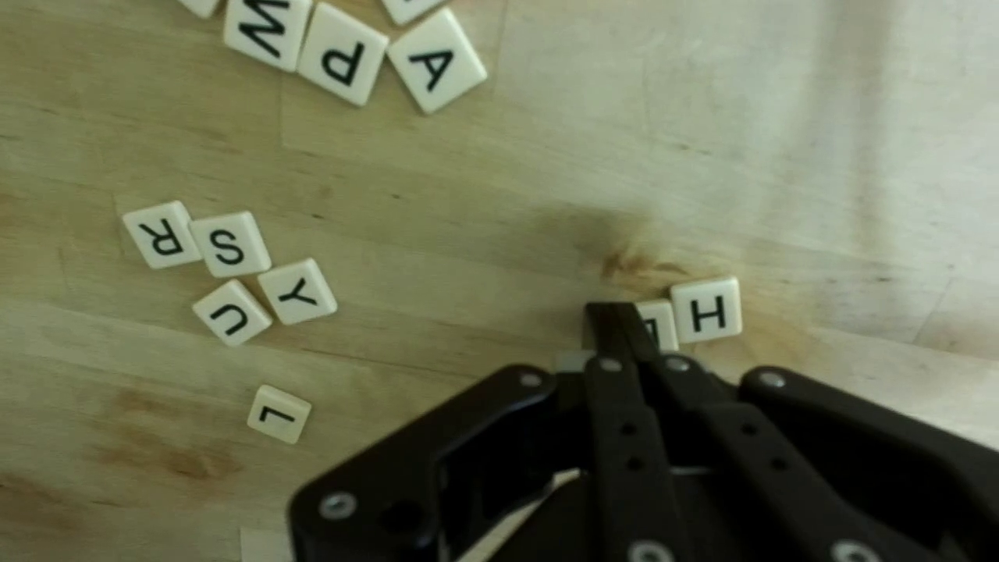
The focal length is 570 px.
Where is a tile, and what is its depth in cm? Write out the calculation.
Position in the image: (431, 55)
Endpoints: (404, 81), (469, 41)
Apparent size = √((469 - 404)² + (81 - 41)²) = 76 px
Real size ≈ 1.9 cm
Distance = focal length × real size / apparent size = 570 × 1.9 / 76 = 14.2 cm
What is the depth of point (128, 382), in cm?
20.5
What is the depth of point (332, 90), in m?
0.147
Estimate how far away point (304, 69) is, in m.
0.145
